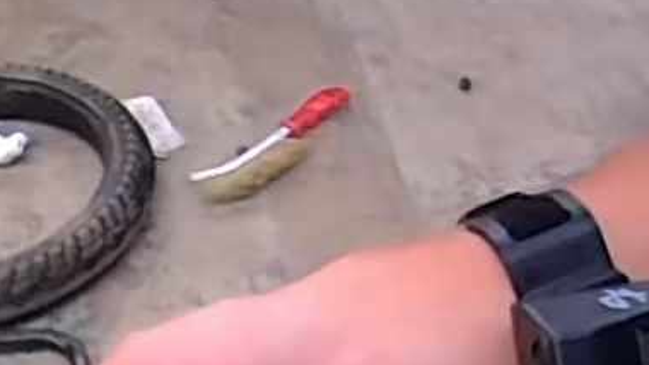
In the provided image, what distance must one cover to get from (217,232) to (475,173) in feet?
0.92

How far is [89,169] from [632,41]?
0.70 m

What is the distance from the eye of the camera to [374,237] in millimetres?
1124

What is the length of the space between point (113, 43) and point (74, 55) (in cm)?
5.3

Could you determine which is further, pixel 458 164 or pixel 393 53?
pixel 393 53

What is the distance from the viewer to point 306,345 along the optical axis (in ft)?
1.20

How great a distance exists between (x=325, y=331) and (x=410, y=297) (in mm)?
30

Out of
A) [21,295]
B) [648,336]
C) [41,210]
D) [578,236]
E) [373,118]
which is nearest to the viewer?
[648,336]

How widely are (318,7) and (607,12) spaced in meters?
0.37

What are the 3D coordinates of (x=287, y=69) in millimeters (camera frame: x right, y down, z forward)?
(-44, -134, 1332)

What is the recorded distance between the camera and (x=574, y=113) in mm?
1311

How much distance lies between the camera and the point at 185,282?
106.2 centimetres

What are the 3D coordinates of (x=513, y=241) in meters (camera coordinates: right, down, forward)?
(0.062, 0.019, 0.377)

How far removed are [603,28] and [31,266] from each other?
31.94 inches

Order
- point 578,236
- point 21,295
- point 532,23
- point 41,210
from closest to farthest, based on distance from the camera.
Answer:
point 578,236 < point 21,295 < point 41,210 < point 532,23

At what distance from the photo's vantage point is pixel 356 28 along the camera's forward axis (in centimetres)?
141.9

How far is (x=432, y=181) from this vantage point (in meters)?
1.17

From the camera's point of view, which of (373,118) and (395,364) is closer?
(395,364)

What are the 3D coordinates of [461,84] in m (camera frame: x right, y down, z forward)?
(0.158, -0.114, 1.313)

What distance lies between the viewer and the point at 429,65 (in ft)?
4.43

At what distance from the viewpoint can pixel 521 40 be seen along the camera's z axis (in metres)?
1.42

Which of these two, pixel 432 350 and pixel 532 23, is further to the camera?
pixel 532 23

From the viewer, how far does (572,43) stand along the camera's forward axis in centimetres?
141.7
